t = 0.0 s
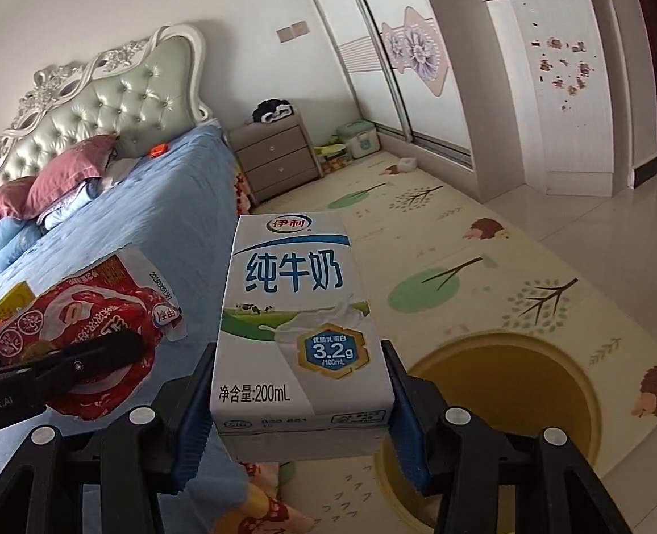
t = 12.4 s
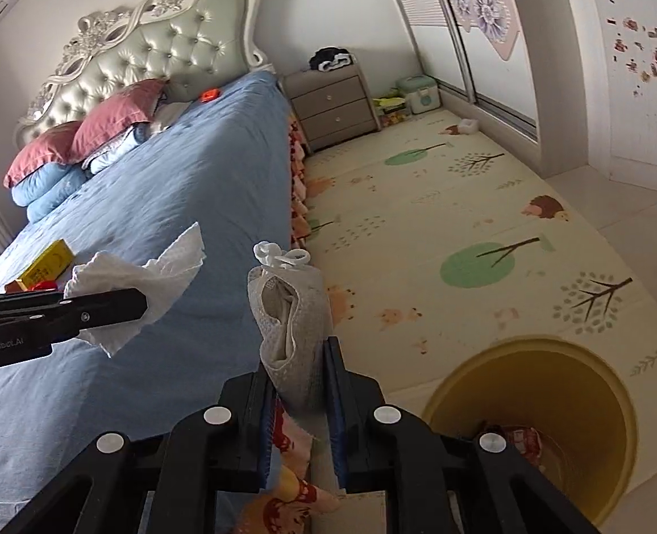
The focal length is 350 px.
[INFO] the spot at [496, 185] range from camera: 1.10 m
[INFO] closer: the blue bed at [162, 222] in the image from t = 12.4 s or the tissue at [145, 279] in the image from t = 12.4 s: the tissue
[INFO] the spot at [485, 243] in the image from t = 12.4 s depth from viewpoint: 0.92 m
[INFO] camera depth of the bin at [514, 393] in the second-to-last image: 0.46 m
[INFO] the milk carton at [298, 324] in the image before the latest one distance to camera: 0.11 m
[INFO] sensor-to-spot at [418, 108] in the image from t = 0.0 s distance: 1.44 m
